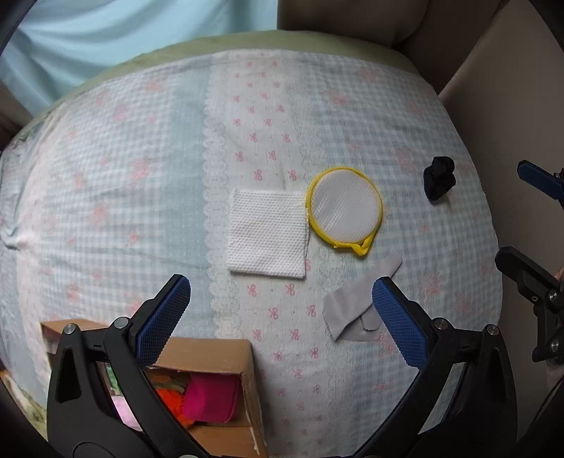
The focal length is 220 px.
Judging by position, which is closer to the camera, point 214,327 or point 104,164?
point 214,327

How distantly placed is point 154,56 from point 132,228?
1.426ft

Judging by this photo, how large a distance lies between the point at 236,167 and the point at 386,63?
1.487ft

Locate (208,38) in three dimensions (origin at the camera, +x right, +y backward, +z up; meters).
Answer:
(-0.183, -0.381, 0.441)

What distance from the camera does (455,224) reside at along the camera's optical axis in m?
0.293

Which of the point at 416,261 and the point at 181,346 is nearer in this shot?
the point at 181,346

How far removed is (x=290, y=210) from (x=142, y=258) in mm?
220

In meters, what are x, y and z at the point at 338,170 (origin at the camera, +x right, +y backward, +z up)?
(0.076, -0.282, 0.061)

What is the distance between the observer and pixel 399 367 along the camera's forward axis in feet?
0.758

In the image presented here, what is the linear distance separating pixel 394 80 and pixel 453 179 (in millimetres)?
261

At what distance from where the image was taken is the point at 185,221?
10.82 inches

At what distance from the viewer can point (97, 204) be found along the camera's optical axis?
268 mm

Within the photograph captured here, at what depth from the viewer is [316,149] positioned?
0.309 meters

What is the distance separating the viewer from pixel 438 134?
33.8cm

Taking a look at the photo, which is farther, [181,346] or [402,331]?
[181,346]

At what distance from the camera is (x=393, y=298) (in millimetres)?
84

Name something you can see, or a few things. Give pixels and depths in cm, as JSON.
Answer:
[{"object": "crumpled grey microfibre cloth", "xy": [356, 310], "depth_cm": 24.0}, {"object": "open brown cardboard box", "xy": [226, 356], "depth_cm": 18.3}, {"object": "small black balled sock", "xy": [439, 183], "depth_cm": 28.1}]

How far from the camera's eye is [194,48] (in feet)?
1.190
